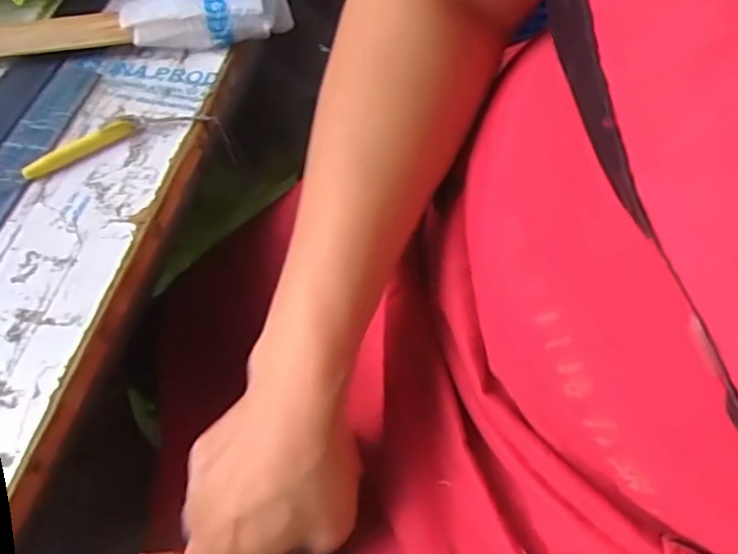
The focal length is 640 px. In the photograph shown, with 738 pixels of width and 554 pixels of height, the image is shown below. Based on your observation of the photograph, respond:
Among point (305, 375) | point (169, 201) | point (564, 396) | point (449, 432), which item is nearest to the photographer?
point (564, 396)

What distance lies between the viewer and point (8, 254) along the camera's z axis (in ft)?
1.279

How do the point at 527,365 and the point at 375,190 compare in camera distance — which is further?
the point at 375,190

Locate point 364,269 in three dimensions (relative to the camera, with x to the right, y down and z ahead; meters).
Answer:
(-0.002, -0.004, 0.309)

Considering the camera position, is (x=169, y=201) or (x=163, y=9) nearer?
(x=169, y=201)

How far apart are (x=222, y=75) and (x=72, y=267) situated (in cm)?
18.2

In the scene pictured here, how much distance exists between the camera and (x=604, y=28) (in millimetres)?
184

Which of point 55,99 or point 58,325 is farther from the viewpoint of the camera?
point 55,99

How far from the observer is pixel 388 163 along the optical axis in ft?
1.011

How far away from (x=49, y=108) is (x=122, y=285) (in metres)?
0.168

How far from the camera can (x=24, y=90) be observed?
0.465 meters

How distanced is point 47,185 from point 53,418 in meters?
0.163

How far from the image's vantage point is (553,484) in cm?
28.8

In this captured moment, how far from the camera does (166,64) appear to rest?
1.576 ft

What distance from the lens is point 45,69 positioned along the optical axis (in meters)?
0.474

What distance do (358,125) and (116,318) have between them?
0.619 feet

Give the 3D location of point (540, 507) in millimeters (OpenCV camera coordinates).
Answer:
(80, 108, 297)

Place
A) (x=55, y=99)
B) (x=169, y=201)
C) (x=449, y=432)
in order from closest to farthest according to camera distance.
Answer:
(x=449, y=432), (x=169, y=201), (x=55, y=99)

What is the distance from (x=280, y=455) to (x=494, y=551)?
0.111m

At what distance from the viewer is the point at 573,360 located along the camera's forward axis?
258 mm

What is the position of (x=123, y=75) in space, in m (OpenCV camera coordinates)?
(-0.182, -0.150, 0.476)

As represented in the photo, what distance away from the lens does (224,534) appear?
0.973 feet

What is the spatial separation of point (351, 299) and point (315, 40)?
59.8cm
